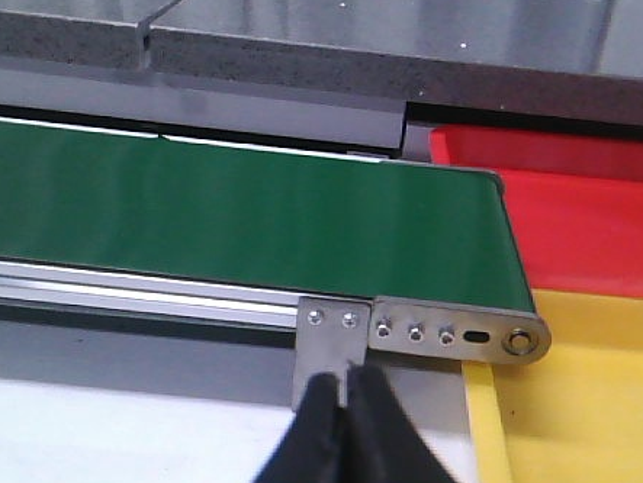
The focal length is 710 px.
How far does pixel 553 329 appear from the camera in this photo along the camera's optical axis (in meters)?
0.41

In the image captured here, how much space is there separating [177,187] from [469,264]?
167 mm

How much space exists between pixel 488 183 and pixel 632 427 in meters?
0.16

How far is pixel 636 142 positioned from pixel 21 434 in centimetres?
52.0

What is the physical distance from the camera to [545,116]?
2.018 ft

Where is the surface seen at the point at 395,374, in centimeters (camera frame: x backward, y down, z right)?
(-38.3, 7.1, 4.0)

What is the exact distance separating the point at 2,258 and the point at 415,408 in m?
0.21

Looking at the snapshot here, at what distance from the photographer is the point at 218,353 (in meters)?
0.39

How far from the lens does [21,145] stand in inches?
17.09

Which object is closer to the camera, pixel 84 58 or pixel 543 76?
pixel 543 76

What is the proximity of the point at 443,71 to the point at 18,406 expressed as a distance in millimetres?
401

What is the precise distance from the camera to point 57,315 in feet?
1.34

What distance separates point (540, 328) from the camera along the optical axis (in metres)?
0.32

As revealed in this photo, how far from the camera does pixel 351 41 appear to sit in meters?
0.60

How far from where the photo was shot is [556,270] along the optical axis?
1.589 ft

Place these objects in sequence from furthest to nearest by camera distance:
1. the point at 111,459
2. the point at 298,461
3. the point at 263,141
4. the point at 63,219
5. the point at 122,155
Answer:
the point at 263,141, the point at 122,155, the point at 63,219, the point at 111,459, the point at 298,461

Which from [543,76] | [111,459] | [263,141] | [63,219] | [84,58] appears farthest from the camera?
[263,141]

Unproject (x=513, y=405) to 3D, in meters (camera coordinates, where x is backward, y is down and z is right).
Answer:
(-0.366, 0.084, 0.098)

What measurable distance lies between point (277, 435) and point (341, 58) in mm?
346

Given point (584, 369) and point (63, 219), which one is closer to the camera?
point (63, 219)

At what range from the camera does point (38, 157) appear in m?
0.42

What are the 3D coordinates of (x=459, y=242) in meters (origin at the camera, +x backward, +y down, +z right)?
(-0.370, 0.001, 0.072)

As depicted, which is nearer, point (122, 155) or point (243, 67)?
point (122, 155)
